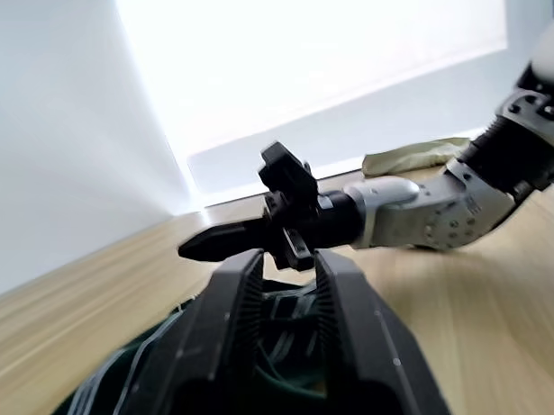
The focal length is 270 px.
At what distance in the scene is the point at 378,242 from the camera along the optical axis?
252 millimetres

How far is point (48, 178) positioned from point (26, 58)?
0.303m

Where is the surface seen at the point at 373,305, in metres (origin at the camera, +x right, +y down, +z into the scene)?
(0.024, 0.025, 0.066)

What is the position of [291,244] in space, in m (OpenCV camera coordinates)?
(0.011, 0.027, 0.197)

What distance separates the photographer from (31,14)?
0.728m

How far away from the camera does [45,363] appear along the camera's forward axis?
0.265 meters

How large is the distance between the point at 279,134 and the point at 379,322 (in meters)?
0.873

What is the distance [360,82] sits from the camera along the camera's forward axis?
2.539 feet

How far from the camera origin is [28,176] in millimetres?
666

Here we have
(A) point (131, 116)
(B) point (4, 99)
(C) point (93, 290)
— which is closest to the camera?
(C) point (93, 290)

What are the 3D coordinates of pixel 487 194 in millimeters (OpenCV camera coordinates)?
(178, -11, 227)

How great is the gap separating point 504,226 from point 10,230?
0.898 meters

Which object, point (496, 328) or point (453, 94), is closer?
point (496, 328)

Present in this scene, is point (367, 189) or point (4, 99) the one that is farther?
point (4, 99)

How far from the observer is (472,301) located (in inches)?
7.33

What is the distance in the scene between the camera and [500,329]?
15.5 cm

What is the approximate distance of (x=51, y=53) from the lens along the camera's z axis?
752mm

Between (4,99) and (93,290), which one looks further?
(4,99)

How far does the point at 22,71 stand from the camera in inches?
27.22

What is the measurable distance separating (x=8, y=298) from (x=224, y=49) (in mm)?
824

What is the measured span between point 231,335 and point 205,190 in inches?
39.92

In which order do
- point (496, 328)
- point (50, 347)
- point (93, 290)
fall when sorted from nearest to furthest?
point (496, 328) → point (50, 347) → point (93, 290)

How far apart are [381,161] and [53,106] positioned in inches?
33.55
